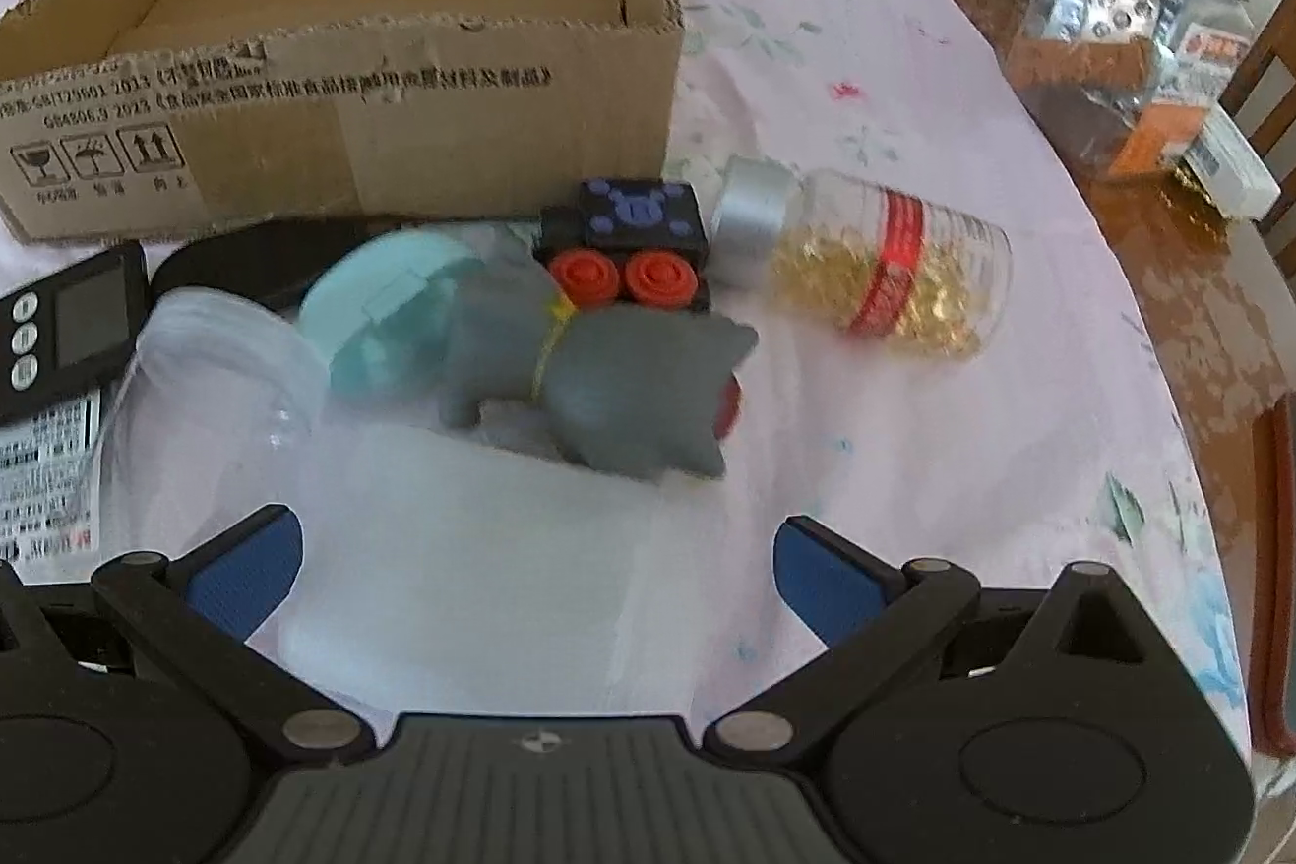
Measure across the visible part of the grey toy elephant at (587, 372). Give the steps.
Real size ≈ 6.6 cm
Edge pixels: (449, 333), (720, 410)
Apparent size = √((720 - 449)² + (410 - 333)²) = 282 px
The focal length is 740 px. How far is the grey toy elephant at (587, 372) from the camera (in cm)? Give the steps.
Depth = focal length × real size / apparent size = 740 × 6.6 / 282 = 17.3 cm
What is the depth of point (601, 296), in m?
0.193
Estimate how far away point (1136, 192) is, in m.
0.275
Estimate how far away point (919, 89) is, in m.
0.303
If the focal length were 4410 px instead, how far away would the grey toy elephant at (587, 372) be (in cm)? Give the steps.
Depth = focal length × real size / apparent size = 4410 × 6.6 / 282 = 103.2 cm
